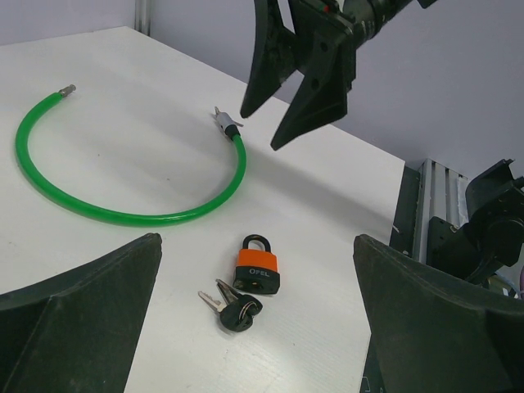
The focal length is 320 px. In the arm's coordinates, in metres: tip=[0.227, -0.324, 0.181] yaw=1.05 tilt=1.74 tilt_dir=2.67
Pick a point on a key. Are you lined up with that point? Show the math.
Key: at (251, 307)
Spot straight below the gripper: (198, 379)
Offset right in the picture ~ 0.038 m
Offset up in the picture ~ 0.060 m
Picture right, in the arm's axes = (cos(yaw), sin(yaw)) = (cos(1.05), sin(1.05)) = (0.498, 0.867)
Picture up, in the arm's axes = (-sin(yaw), cos(yaw)) = (-0.867, 0.498)
Move = offset right * picture right + offset up * picture up = 0.038 * (0.498, 0.867) + 0.060 * (-0.867, 0.498) = (-0.033, 0.063) m
Goal = tip + move = (0.227, -0.324) + (-0.033, 0.063) = (0.194, -0.261) m
Distance to move = sqrt((-0.033)**2 + 0.063**2) = 0.071 m
Lined up (within 0.02 m)? 0.071 >= 0.02, so no
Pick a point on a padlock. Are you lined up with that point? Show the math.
Padlock: at (257, 276)
Spot straight below the gripper: (198, 379)
Offset right in the picture ~ 0.040 m
Offset up in the picture ~ 0.089 m
Picture right, in the arm's axes = (cos(yaw), sin(yaw)) = (cos(1.05), sin(1.05)) = (0.498, 0.867)
Picture up, in the arm's axes = (-sin(yaw), cos(yaw)) = (-0.867, 0.498)
Move = offset right * picture right + offset up * picture up = 0.040 * (0.498, 0.867) + 0.089 * (-0.867, 0.498) = (-0.057, 0.079) m
Goal = tip + move = (0.227, -0.324) + (-0.057, 0.079) = (0.170, -0.245) m
Distance to move = sqrt((-0.057)**2 + 0.079**2) = 0.097 m
Lined up (within 0.02 m)? 0.097 >= 0.02, so no
